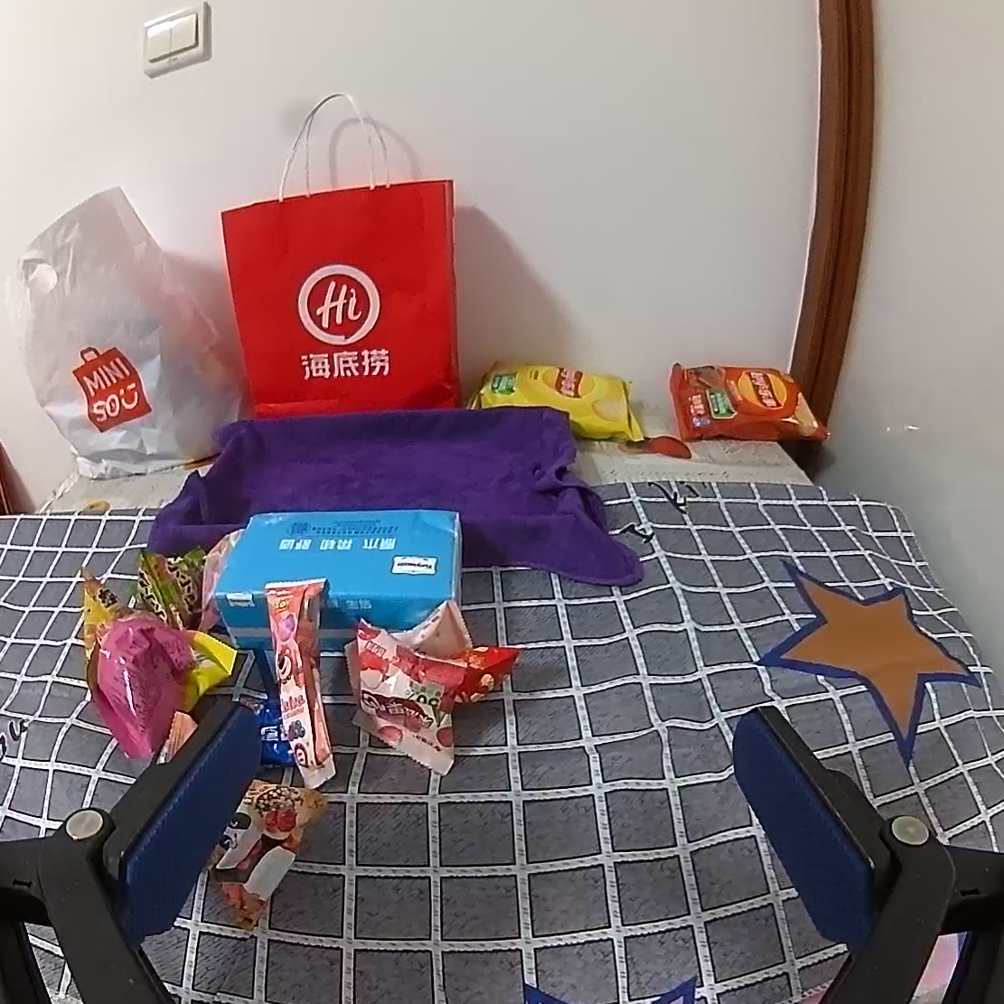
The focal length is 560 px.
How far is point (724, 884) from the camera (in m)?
0.22
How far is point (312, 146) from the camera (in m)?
0.48
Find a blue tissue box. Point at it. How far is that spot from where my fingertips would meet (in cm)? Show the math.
Where the fingertips would meet: pixel (502, 700), depth: about 12.9 cm
Blue tissue box: pixel (388, 567), depth: about 33.4 cm
Ahead = object depth - fingertip depth = 33.4 - 12.9 = 20.5 cm
Right of the fingertips: about -6.8 cm
Down from the fingertips: about -2.4 cm
Distance = sqrt(ahead^2 + right^2 + down^2) = sqrt(20.5^2 + (-6.8)^2 + (-2.4)^2) = 21.7 cm
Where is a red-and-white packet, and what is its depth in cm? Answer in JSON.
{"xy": [293, 604], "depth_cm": 30.5}
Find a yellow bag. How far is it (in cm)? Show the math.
Position in the image: (594, 399)
Edge pixels: (481, 387), (632, 412)
Size in pixels = sqrt((632 - 481)^2 + (412 - 387)^2) = 153 px
True size: about 16.8 cm
Distance = focal length * true size / size in pixels = 560 * 16.8 / 153 = 61.5 cm
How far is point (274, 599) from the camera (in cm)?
31.2
